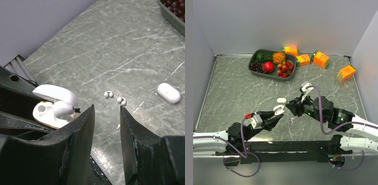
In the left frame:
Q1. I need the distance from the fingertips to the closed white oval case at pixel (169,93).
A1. 306mm in a straight line.

